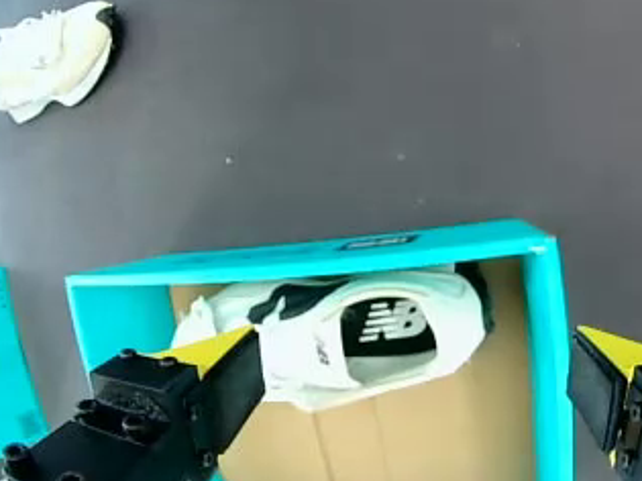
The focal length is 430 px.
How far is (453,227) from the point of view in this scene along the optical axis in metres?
0.347

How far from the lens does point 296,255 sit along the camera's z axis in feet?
0.986

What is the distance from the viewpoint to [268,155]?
0.403 m

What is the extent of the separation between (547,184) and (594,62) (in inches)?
4.71

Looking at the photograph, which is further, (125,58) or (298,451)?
(125,58)

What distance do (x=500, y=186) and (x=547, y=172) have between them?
0.043 m

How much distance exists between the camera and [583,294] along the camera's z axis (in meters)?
0.320

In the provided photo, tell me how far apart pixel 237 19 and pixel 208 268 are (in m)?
0.272

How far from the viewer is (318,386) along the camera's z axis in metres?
0.298

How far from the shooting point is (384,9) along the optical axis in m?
0.351

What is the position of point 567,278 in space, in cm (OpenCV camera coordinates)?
(20.6, 3.8, 32.4)

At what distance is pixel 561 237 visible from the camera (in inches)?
12.68

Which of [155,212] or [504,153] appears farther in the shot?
[155,212]

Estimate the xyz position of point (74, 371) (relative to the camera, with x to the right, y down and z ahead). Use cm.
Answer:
(-37.9, 20.7, 55.5)

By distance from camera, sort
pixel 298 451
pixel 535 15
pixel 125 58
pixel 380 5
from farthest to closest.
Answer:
pixel 125 58 → pixel 298 451 → pixel 380 5 → pixel 535 15

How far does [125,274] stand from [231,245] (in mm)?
137

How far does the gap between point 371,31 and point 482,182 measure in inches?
6.70

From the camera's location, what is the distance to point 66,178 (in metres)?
0.514

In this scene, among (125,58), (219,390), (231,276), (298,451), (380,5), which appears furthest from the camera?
(125,58)

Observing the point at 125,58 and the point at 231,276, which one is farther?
the point at 125,58

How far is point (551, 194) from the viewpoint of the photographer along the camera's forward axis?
321mm

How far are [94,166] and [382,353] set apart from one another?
1.342 feet

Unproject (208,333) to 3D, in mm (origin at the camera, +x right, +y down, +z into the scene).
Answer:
(-96, 79, 350)
